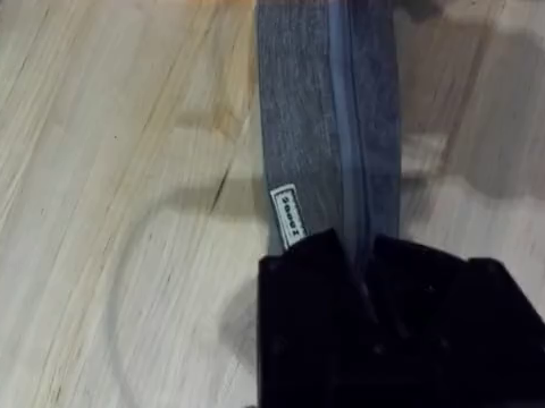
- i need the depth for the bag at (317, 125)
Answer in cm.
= 20.6
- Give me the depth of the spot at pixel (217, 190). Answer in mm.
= 279
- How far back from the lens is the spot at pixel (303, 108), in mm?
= 212
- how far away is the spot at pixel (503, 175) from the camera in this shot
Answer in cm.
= 27.1
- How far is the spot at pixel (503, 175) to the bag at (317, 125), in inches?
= 5.6
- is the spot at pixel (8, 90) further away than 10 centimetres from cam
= Yes.
